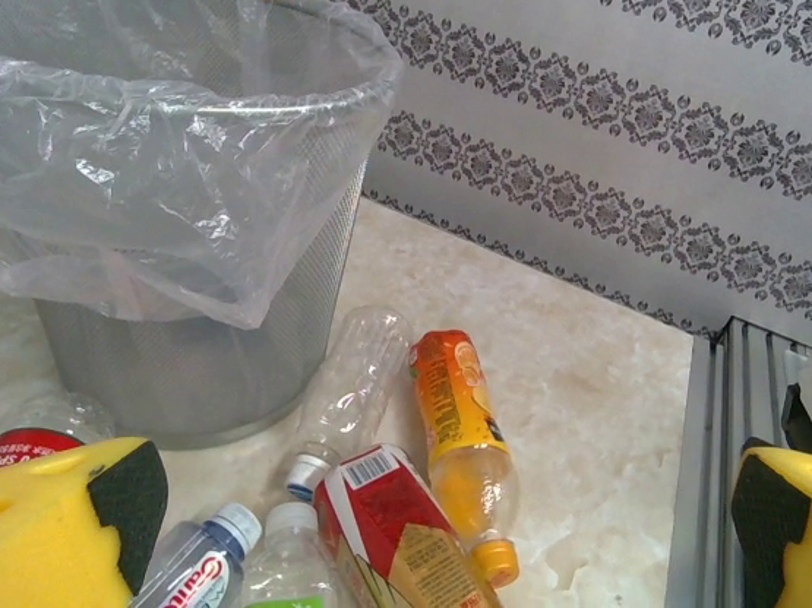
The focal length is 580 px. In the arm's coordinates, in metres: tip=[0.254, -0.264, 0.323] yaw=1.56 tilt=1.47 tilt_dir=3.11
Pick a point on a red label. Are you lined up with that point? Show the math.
Red label: pixel (25, 443)
Going straight down, the gripper lands: below the image
Error right in the image ≈ -0.207 m
Error up in the image ≈ 0.167 m
Image right, in the arm's axes = (cos(yaw), sin(yaw)) = (cos(1.56), sin(1.56)) = (0.011, 1.000)
Image up, in the arm's axes = (-sin(yaw), cos(yaw)) = (-1.000, 0.011)
Move = error right × image right + error up × image up = -0.207 × (0.011, 1.000) + 0.167 × (-1.000, 0.011) = (-0.169, -0.205) m
New position = tip + move = (0.254, -0.264) + (-0.169, -0.205) = (0.085, -0.469) m
Length of the move = √((-0.169)² + (-0.205)²) = 0.266 m
Lined up (within 0.02 m)? 0.266 ≥ 0.02, so no
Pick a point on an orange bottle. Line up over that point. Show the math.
Orange bottle: pixel (474, 483)
Going straight down, the gripper lands: below the image
Error right in the image ≈ 0.071 m
Error up in the image ≈ 0.195 m
Image right, in the arm's axes = (cos(yaw), sin(yaw)) = (cos(1.56), sin(1.56)) = (0.011, 1.000)
Image up, in the arm's axes = (-sin(yaw), cos(yaw)) = (-1.000, 0.011)
Move = error right × image right + error up × image up = 0.071 × (0.011, 1.000) + 0.195 × (-1.000, 0.011) = (-0.194, 0.073) m
New position = tip + move = (0.254, -0.264) + (-0.194, 0.073) = (0.060, -0.191) m
Length of the move = √((-0.194)² + 0.073²) = 0.207 m
Already lined up (within 0.02 m)? 0.207 ≥ 0.02, so no
